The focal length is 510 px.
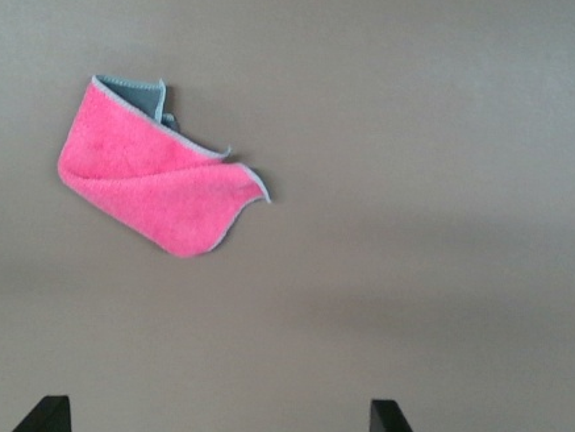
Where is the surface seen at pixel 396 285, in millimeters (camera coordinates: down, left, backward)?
(71, -111, -525)

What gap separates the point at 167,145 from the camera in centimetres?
45.3

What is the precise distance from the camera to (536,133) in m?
0.504

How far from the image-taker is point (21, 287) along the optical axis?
50.0 centimetres

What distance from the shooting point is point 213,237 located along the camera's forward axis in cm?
49.4

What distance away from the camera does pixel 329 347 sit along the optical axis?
0.534 metres

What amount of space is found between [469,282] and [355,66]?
24.5 centimetres

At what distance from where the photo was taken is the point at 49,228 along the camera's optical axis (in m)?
0.491

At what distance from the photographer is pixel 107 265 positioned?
0.502 m

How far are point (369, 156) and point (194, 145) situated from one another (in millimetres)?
168

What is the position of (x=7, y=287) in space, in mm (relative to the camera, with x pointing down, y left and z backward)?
(73, 285, -499)

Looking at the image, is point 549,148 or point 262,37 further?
point 549,148

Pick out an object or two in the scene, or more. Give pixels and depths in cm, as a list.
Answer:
- towel (157, 165): 45.7 cm

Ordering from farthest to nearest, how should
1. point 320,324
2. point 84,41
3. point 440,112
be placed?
point 320,324 > point 440,112 > point 84,41

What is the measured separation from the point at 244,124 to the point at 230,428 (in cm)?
32.4

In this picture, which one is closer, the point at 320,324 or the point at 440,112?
the point at 440,112

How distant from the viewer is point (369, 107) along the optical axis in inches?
19.25

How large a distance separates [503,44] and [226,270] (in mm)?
340
